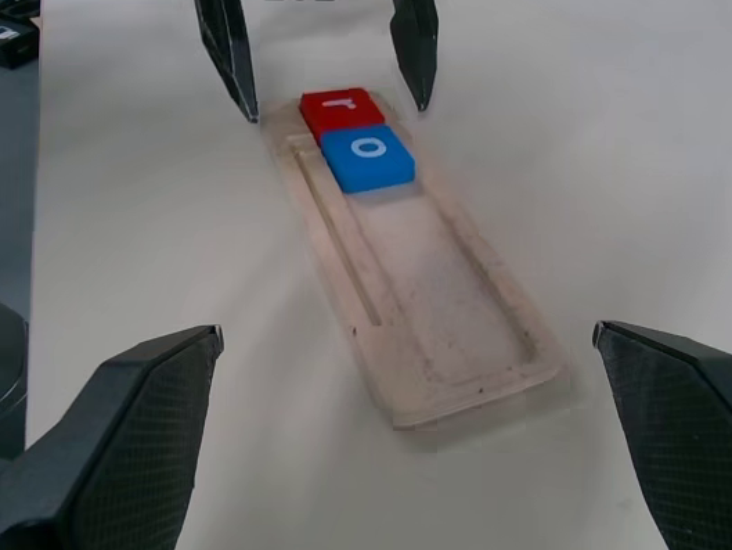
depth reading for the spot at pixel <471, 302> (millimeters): 196
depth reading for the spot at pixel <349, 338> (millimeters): 185
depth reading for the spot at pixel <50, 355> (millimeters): 180
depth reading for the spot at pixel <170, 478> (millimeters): 77
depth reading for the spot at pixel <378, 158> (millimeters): 248
